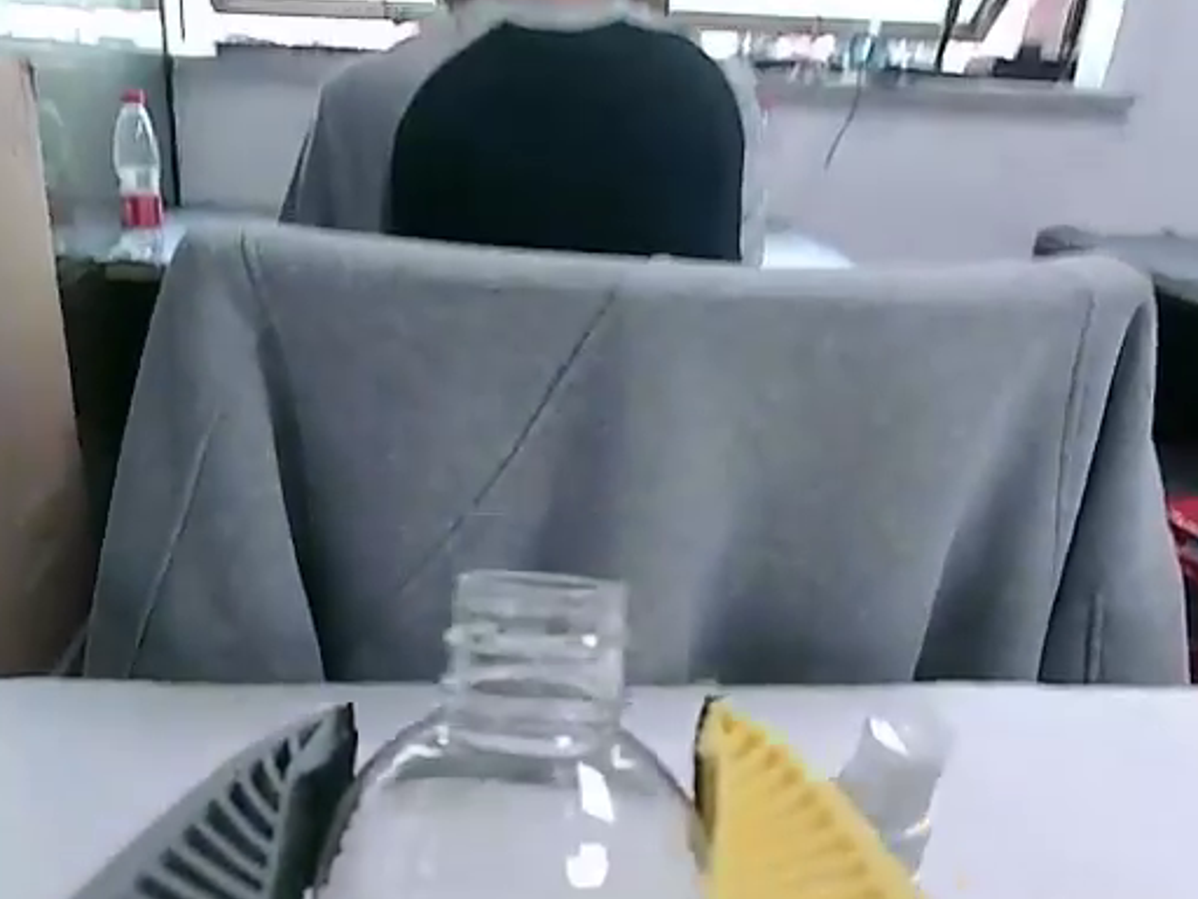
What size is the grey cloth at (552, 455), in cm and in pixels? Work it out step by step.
Actual size ≈ 49.8 cm
Edges: (123, 453), (1155, 458)
Size in the image = sqrt((1155 - 123)^2 + (458 - 453)^2) = 1032 px
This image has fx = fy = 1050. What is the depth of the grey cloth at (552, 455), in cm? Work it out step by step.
Depth = focal length * actual size / size in the image = 1050 * 49.8 / 1032 = 50.7 cm
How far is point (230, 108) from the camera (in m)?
1.75
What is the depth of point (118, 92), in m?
1.43
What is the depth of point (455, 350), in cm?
45.8
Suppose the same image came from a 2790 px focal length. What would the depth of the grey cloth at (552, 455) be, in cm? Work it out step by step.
Depth = focal length * actual size / size in the image = 2790 * 49.8 / 1032 = 134.6 cm
